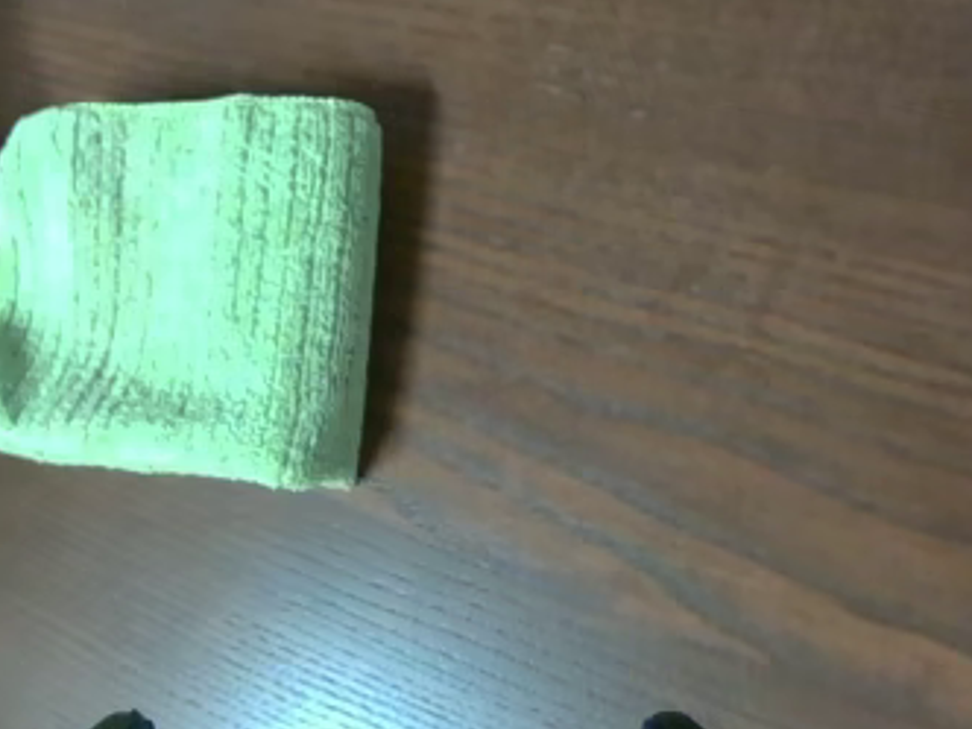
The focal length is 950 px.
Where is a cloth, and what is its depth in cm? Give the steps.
Location: (156, 352)
Endpoints: (143, 469), (176, 104)
Apparent span = sqrt((176 - 143)^2 + (469 - 104)^2) = 366 px
Physical span: about 11.2 cm
Distance = focal length * physical span / apparent span = 950 * 11.2 / 366 = 29.1 cm
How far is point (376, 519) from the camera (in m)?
0.299
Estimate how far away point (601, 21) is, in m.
0.281
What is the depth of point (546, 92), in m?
0.286
